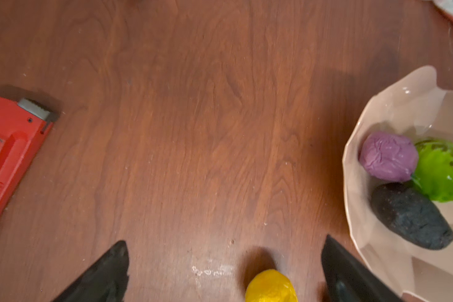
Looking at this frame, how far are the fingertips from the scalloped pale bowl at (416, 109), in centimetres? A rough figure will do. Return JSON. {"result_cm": 34}
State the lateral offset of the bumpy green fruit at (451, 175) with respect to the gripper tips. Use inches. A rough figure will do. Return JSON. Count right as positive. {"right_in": 10}
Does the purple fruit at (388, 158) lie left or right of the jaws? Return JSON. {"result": "right"}
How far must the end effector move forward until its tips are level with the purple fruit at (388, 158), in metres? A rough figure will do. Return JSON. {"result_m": 0.14}
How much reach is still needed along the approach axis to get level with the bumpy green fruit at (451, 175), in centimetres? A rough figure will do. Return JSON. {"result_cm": 12}
